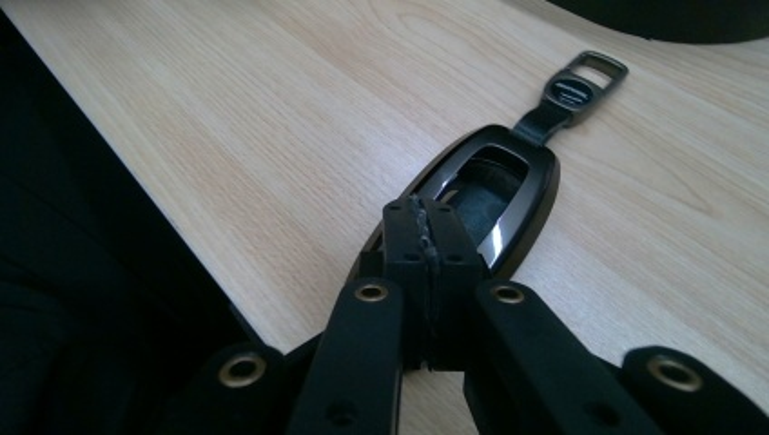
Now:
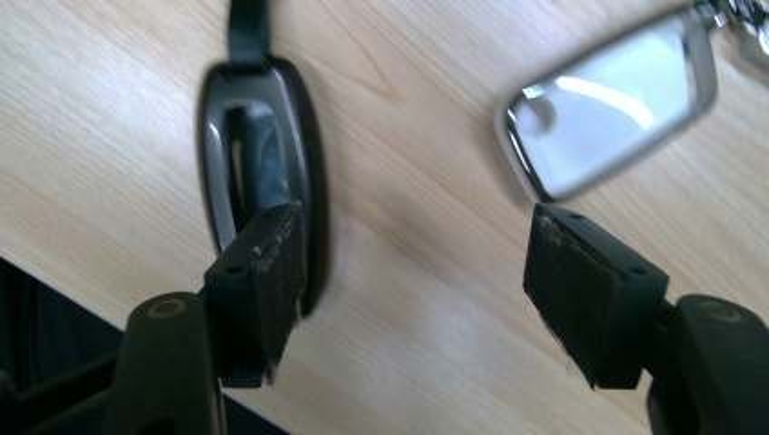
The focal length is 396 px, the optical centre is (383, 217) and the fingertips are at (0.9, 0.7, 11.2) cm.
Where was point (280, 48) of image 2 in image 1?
[556, 148]
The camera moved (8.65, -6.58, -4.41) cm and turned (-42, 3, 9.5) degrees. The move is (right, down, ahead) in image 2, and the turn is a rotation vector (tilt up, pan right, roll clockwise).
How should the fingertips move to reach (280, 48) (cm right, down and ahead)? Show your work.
In image 1: (556, 148)
Lens distortion: small
Corrected for the turn = (556, 148) rotated by (42, -3, -9.5) degrees = (576, -333)
Parallax in y = -333 - 48 = -381 px
Pixels from centre = -333 - 217 = -550 px
Depth = (focal length * move down - pixels from centre * move ahead) / parallax = (396 * (-6.58) - (-550) * (-4.41)) / (-381) = (-2605.68 - 2425.5) / (-381) = -5031.18 / (-381) = 13.2 cm
Right of the camera = (x - centre x) * depth / focal length = (280 - 383) * 13.2 / 396 = -3.4 cm
Down from the camera = (y - centre y) * depth / focal length = (48 - 217) * 13.2 / 396 = -5.6 cm
From the fingertips = (right, down, depth) - fingertips = (-3.4, -5.6, 13.2) - (0.9, 0.7, 11.2) = (-4.3, -6.3, 2.0) cm
Would the fingertips close on that exact spot? no
